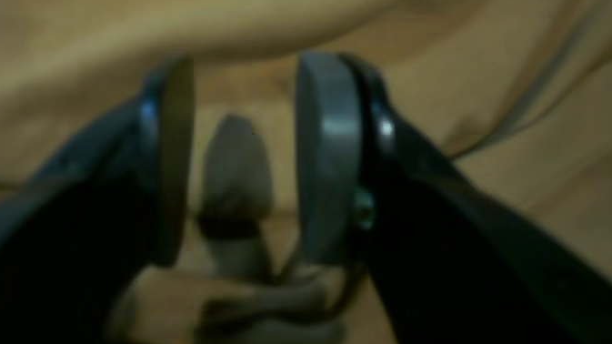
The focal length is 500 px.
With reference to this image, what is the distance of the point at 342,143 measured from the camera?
0.300 feet

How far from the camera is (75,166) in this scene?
8.3 cm

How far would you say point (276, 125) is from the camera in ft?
0.580

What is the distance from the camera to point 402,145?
90 mm

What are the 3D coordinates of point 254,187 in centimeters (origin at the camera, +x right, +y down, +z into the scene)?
(-1.9, 0.5, 17.3)

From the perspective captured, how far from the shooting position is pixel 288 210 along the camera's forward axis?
17.8cm

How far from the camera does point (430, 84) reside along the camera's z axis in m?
0.188

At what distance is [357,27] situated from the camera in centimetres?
18.7

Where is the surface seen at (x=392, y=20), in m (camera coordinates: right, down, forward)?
(0.033, -0.059, 0.191)

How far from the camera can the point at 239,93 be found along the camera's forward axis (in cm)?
17.1

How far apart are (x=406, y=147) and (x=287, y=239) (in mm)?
93

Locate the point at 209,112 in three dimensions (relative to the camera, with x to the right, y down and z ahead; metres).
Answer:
(-0.034, -0.021, 0.168)

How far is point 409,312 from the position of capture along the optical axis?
0.091m
